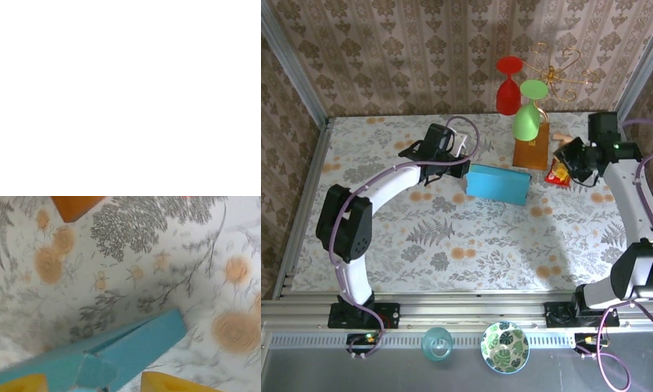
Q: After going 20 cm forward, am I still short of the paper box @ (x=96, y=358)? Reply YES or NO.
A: NO
